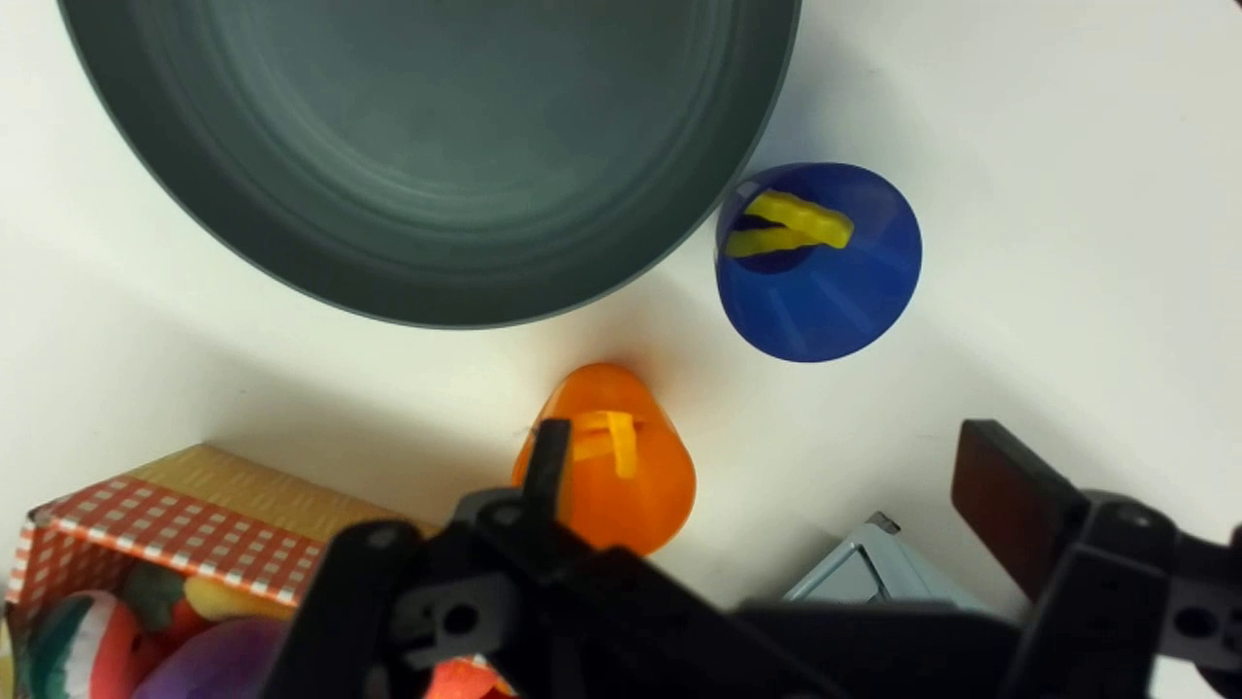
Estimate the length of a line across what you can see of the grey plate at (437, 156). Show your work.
Real size ≈ 21.7 cm
Edges: (143, 164), (745, 164)
Size in the image = 745 − 143 = 602 px
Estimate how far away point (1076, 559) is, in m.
0.096
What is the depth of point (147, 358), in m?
0.345
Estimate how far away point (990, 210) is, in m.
0.338
